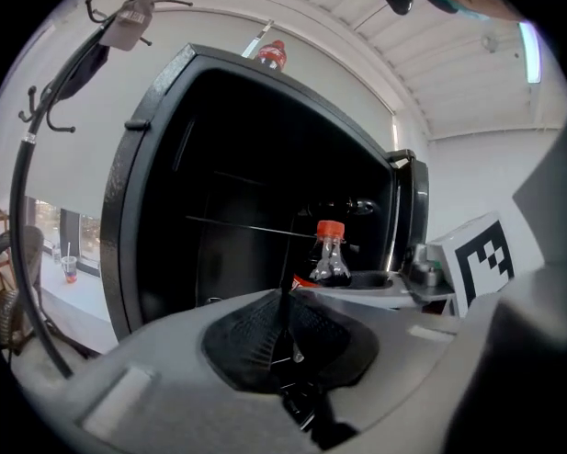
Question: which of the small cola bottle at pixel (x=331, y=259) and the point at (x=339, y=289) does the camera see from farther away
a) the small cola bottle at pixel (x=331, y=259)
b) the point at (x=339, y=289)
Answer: a

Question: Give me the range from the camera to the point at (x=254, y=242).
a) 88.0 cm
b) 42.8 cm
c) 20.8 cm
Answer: b

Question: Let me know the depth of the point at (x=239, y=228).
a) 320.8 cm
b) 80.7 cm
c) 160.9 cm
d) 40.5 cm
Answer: d

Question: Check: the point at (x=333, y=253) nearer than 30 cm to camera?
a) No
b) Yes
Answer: b

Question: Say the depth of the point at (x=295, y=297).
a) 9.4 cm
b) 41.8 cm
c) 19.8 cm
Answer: a

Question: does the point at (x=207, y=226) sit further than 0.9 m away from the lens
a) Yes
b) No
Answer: b

